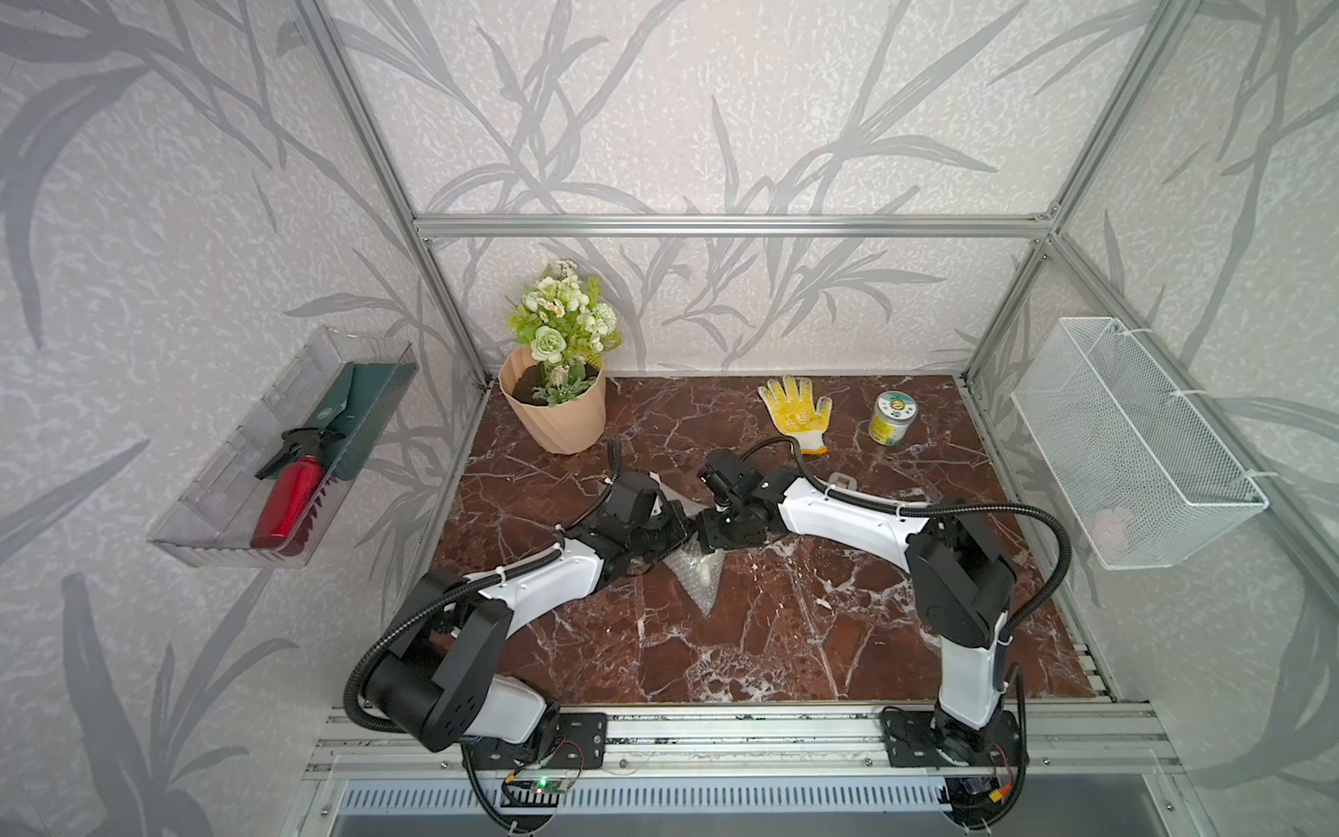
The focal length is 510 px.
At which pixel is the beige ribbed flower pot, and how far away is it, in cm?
(572, 428), 98.3 cm
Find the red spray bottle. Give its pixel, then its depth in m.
(281, 523), 0.573 m
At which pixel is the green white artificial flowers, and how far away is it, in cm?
(561, 315), 91.7 cm
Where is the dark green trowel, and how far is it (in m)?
(353, 406), 0.746 m
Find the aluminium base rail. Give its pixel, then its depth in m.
(339, 741), 0.764 m
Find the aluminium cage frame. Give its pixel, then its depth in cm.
(429, 229), 94.9 cm
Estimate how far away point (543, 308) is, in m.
0.889
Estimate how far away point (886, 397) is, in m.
1.071
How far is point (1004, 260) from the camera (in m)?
1.042
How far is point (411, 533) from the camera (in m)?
0.997
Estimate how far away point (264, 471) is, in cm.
65.0
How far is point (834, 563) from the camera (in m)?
0.931
